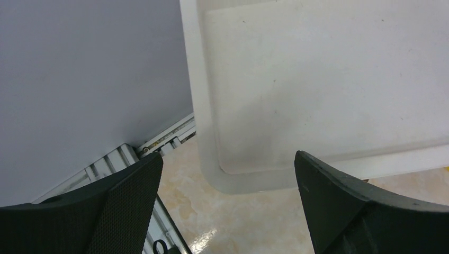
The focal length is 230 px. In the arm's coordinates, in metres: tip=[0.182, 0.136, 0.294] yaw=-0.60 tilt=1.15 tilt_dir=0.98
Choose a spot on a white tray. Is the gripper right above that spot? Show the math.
White tray: pixel (319, 73)
Spot straight below the gripper: (229, 164)
Offset right in the image ≈ 0.081 m
Offset up in the image ≈ 0.081 m
Image right, in the arm's axes = (cos(yaw), sin(yaw)) = (cos(-0.60), sin(-0.60)) = (0.825, -0.565)
Image up, in the arm's axes = (-sin(yaw), cos(yaw)) = (0.565, 0.825)
Move = offset right * image right + offset up * image up = 0.081 * (0.825, -0.565) + 0.081 * (0.565, 0.825) = (0.113, 0.021) m
Goal = tip + move = (0.182, 0.136) + (0.113, 0.021) = (0.295, 0.157) m
Distance to move = sqrt(0.113^2 + 0.021^2) = 0.115 m
Lined up (within 0.02 m)? 0.115 >= 0.02, so no
